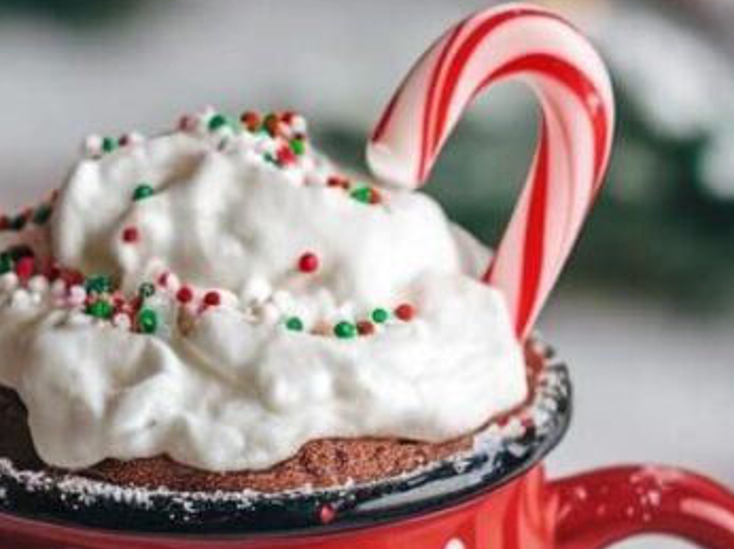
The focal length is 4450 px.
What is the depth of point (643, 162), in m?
0.789
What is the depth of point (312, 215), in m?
0.513
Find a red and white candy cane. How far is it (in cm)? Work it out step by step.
Pixel: (558, 140)
Edge pixels: (482, 11), (533, 325)
Apparent size = √((533 − 482)² + (325 − 11)²) = 318 px
True size ≈ 3.8 cm
Depth = focal length × true size / apparent size = 4450 × 3.8 / 318 = 53.2 cm
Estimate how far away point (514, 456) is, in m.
0.514
